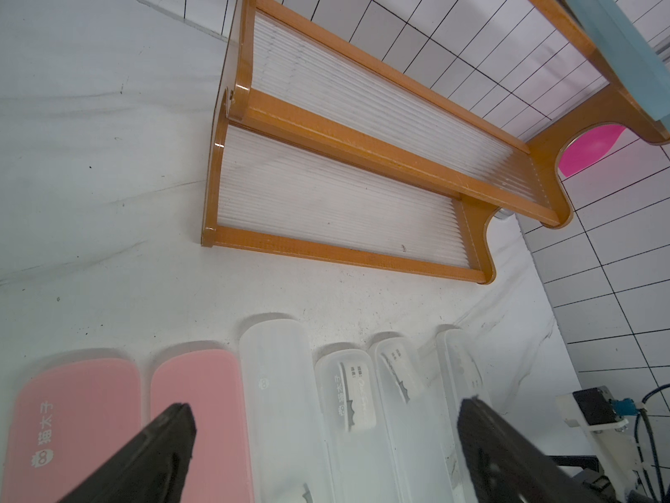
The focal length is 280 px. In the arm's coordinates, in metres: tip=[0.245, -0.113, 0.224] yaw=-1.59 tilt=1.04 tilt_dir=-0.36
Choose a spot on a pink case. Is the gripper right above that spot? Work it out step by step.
Pink case: pixel (199, 379)
Spot straight below the gripper: (205, 408)
Gap right in the picture ~ -0.008 m
Gap up in the picture ~ 0.022 m
Picture right, in the arm's axes = (cos(yaw), sin(yaw)) = (cos(-1.59), sin(-1.59)) = (-0.019, -1.000)
Picture up, in the arm's axes = (-sin(yaw), cos(yaw)) = (1.000, -0.019)
Move = gap right * picture right + gap up * picture up = -0.008 * (-0.019, -1.000) + 0.022 * (1.000, -0.019) = (0.022, 0.008) m
Goal = tip + move = (0.245, -0.113) + (0.022, 0.008) = (0.267, -0.105) m
Distance to move = sqrt(0.022**2 + 0.008**2) = 0.023 m
Lined up (within 0.02 m)? 0.023 >= 0.02, so no
